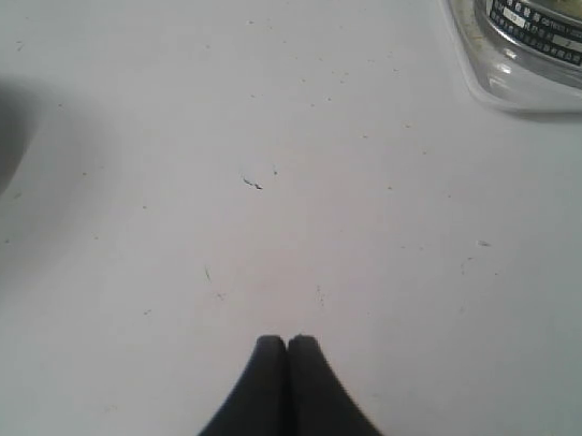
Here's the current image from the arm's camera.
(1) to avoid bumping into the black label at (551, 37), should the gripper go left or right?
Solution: left
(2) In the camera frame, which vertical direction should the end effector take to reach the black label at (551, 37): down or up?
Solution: up
